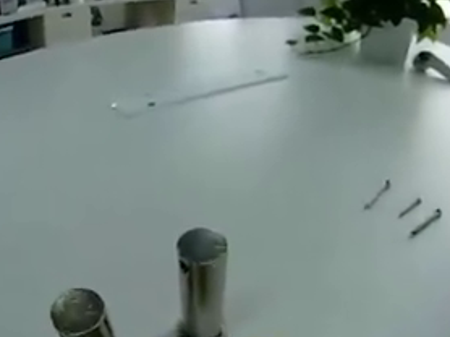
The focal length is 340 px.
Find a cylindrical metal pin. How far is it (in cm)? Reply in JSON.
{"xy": [203, 248], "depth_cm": 12.9}
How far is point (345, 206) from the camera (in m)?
0.26
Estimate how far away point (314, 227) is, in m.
0.24
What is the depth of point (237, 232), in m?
0.23
